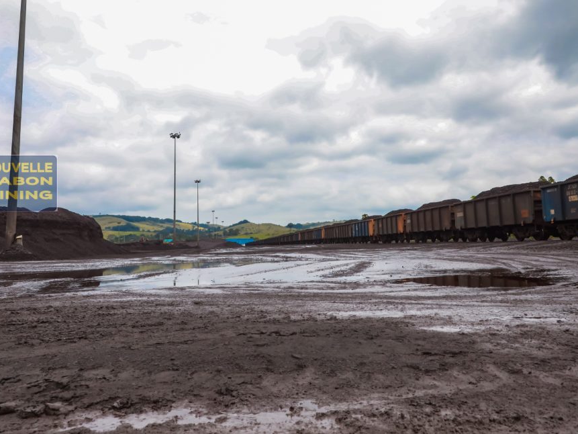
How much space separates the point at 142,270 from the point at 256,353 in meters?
12.5

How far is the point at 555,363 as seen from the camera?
2.70 m

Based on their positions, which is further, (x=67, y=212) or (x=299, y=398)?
(x=67, y=212)

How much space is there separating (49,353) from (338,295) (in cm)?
416

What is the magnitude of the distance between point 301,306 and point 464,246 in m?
20.9

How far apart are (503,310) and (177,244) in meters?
62.8

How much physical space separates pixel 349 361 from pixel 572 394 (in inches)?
52.6

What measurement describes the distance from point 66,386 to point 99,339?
1.25 m

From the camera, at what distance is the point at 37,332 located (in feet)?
14.0

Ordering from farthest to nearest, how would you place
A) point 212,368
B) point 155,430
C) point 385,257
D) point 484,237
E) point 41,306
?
point 484,237
point 385,257
point 41,306
point 212,368
point 155,430

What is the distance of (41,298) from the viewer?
717 centimetres

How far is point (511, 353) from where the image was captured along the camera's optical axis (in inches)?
117

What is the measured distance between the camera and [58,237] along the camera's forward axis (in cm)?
3292

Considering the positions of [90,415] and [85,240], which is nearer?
[90,415]

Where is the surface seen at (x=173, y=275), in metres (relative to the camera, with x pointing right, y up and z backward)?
(-3.26, -1.65, -12.16)

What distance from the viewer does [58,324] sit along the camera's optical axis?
469 centimetres

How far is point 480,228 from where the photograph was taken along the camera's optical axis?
28948 mm

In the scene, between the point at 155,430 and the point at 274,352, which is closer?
the point at 155,430

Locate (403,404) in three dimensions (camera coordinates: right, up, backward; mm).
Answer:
(602, -981, -2166)

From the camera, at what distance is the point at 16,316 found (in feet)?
17.3

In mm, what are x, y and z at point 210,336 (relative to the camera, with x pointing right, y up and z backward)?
(-700, -1073, -3830)

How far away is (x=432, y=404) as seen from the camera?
2.15 m

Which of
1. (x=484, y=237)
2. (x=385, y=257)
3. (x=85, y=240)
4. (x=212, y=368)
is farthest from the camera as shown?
(x=85, y=240)
